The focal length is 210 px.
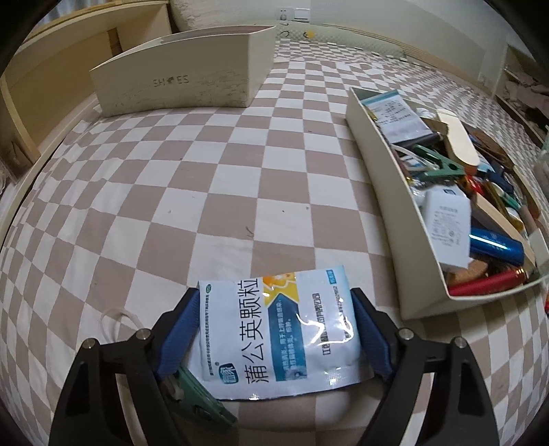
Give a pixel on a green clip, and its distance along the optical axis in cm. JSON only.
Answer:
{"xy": [199, 395], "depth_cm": 7.4}

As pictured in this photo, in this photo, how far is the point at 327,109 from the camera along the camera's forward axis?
259mm

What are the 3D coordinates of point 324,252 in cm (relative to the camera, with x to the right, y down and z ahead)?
(3.4, 1.1, 13.4)

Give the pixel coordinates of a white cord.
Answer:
(117, 316)

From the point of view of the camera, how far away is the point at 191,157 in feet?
0.60

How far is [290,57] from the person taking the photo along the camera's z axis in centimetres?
43.0

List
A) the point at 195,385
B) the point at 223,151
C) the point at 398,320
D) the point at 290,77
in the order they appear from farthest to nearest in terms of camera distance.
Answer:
1. the point at 290,77
2. the point at 223,151
3. the point at 398,320
4. the point at 195,385

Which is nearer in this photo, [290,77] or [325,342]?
[325,342]

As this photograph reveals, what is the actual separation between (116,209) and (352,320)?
0.627 ft

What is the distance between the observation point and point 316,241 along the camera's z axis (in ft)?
0.46

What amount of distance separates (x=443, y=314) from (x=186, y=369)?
16.7cm

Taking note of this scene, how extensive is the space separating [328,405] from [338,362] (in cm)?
2.9

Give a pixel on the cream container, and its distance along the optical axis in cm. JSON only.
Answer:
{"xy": [388, 192], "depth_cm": 13.8}

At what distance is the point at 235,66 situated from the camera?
205 mm

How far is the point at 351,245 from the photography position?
139mm

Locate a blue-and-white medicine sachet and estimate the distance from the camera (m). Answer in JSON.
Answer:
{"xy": [278, 333], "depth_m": 0.090}

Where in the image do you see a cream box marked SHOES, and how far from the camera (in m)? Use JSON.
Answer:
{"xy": [178, 82], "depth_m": 0.224}

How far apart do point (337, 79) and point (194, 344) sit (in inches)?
19.31

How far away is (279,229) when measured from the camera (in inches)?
5.60

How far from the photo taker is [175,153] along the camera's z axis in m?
0.19

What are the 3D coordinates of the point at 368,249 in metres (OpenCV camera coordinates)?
(0.067, 0.010, 0.137)

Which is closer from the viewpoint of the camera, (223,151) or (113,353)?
(113,353)
